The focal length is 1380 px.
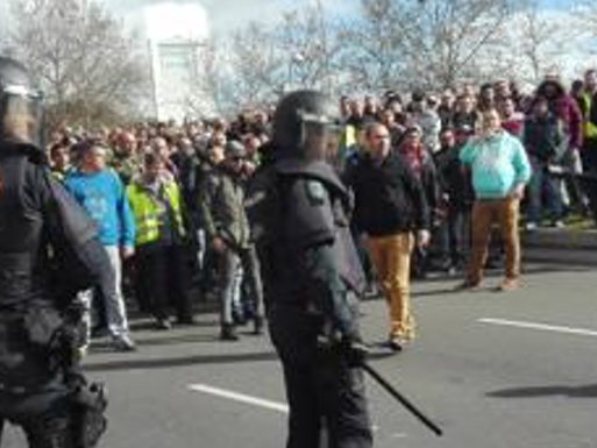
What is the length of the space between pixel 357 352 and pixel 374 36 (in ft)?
186

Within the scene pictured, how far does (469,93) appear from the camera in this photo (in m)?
18.8

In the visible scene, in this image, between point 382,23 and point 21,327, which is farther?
point 382,23

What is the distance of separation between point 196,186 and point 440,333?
3812 mm

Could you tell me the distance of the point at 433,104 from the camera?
19.8 metres

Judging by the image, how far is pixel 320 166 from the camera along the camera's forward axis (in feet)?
17.7

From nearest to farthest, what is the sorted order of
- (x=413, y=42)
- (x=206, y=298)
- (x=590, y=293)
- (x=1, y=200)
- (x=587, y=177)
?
1. (x=1, y=200)
2. (x=587, y=177)
3. (x=590, y=293)
4. (x=206, y=298)
5. (x=413, y=42)

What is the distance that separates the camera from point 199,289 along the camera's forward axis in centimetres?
1642

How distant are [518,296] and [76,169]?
4.53 meters

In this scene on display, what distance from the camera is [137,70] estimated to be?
242 feet

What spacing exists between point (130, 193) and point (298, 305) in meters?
9.02

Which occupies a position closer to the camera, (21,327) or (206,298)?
(21,327)

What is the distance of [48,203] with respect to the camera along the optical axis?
14.0ft

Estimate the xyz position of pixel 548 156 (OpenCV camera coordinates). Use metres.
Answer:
(3.16, -0.85, 17.42)

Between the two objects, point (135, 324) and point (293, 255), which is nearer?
point (293, 255)

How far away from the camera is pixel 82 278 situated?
4339 mm

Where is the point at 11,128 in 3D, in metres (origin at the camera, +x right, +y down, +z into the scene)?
(-0.91, -0.30, 4.38)

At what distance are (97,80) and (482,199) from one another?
59.3 metres

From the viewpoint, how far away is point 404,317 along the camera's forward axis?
1108 cm

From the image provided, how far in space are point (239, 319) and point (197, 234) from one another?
1.89 m

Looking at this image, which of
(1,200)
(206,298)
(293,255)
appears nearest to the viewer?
(1,200)

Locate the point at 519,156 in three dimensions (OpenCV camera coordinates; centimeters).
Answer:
(224, -68, 1401)

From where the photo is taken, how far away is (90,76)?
7145 centimetres
